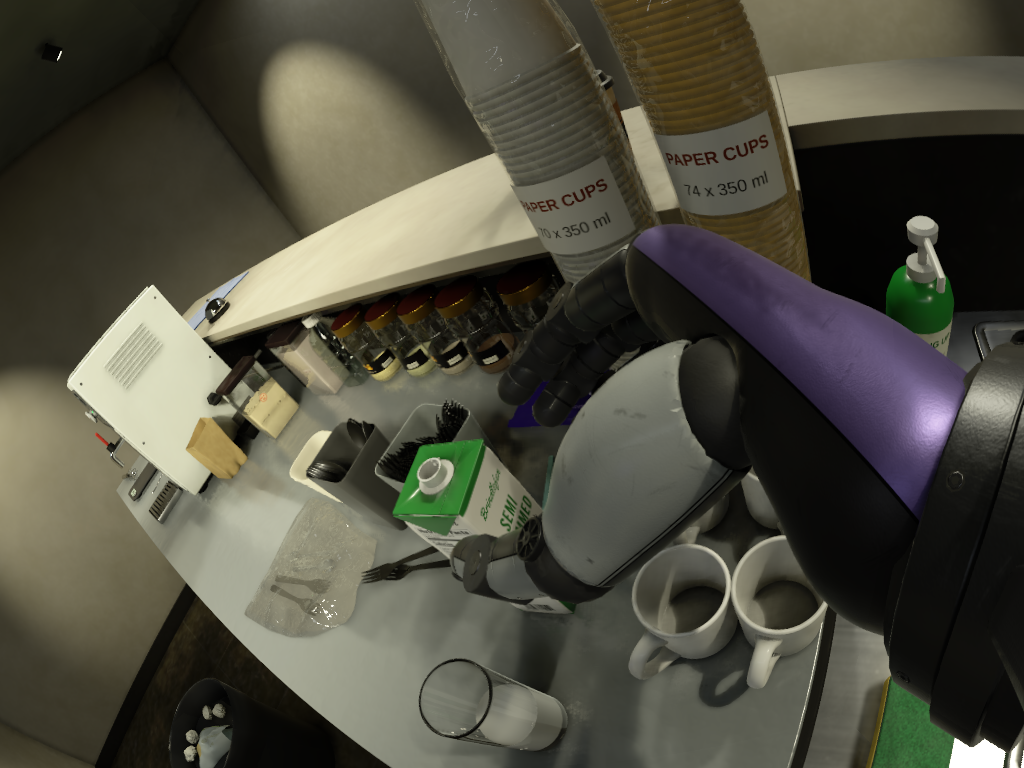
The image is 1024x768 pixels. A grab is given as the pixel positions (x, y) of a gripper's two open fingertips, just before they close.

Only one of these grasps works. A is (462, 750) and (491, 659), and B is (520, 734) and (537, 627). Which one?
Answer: A

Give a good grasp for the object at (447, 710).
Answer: [[457, 752], [492, 656]]

